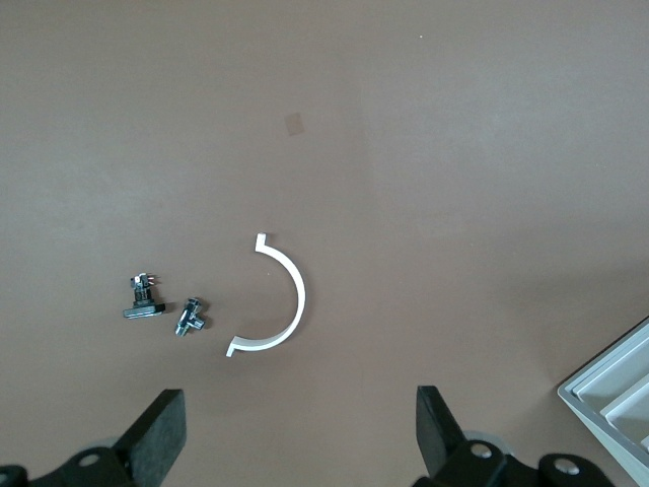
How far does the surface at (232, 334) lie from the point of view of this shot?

Roughly 61.2 cm

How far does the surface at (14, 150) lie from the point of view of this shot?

Roughly 59.2 cm

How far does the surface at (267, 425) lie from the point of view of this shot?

Roughly 62.7 cm

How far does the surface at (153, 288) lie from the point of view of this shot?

Roughly 60.9 cm

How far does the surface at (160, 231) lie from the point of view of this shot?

Roughly 59.8 cm

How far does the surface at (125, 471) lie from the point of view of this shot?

Roughly 10.3 cm

